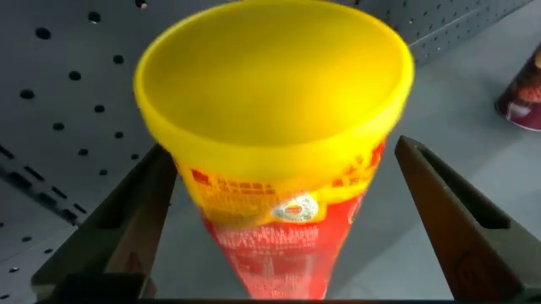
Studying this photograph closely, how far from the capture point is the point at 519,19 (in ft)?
1.583

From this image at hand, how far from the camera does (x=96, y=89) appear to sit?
0.184m

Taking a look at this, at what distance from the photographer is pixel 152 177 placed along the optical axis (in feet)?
0.313

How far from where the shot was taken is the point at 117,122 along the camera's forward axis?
20.6 cm

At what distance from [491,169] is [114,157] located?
14.27 inches

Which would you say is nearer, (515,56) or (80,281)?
(80,281)

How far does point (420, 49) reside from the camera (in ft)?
1.246

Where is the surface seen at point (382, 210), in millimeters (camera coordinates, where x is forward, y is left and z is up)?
(268, -109, -49)

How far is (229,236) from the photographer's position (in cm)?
9.1

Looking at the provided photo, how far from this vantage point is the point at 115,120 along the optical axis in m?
0.204

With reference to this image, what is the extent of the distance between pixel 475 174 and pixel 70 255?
0.340 metres

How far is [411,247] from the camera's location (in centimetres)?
24.3

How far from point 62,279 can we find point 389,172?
0.290 meters

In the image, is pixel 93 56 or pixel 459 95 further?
pixel 459 95

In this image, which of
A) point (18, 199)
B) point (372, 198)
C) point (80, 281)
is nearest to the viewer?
point (80, 281)

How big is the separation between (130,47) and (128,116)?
0.052 meters

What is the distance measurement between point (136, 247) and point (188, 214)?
211 mm

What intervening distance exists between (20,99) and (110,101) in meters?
0.047

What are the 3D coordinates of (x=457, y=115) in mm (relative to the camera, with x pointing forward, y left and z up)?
(340, -232, 56)

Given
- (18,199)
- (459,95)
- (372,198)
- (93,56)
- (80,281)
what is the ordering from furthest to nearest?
(459,95)
(372,198)
(18,199)
(93,56)
(80,281)

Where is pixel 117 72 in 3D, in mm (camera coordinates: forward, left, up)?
(183, 102, 59)

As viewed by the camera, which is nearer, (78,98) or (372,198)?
(78,98)

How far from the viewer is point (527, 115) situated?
30.0cm
